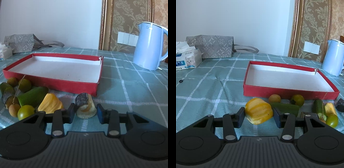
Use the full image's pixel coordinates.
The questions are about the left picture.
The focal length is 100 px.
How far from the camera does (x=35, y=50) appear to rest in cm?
54.5

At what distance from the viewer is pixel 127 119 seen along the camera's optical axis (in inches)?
3.07

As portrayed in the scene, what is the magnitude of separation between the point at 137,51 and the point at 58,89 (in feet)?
1.385

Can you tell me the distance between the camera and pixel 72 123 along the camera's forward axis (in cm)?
15.2

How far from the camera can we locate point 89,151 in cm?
4.2

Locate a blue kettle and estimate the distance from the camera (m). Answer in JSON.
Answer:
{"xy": [152, 47], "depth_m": 0.344}

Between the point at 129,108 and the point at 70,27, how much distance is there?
762mm

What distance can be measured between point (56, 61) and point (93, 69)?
0.165 m

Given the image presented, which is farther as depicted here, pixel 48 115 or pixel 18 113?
pixel 18 113

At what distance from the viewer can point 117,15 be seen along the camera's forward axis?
1.729 ft

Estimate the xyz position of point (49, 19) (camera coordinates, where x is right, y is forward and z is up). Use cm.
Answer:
(-30.2, 66.8, 55.8)

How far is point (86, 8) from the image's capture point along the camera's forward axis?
0.593 metres

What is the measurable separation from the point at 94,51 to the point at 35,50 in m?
0.382

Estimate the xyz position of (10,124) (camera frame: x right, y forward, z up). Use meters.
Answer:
(-0.137, 0.128, -0.076)

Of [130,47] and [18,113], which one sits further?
[130,47]

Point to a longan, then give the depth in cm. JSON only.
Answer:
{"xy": [14, 109], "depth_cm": 13.5}

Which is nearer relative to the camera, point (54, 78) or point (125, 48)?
point (54, 78)

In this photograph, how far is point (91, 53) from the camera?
1.691 ft

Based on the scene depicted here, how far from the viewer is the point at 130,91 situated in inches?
9.28
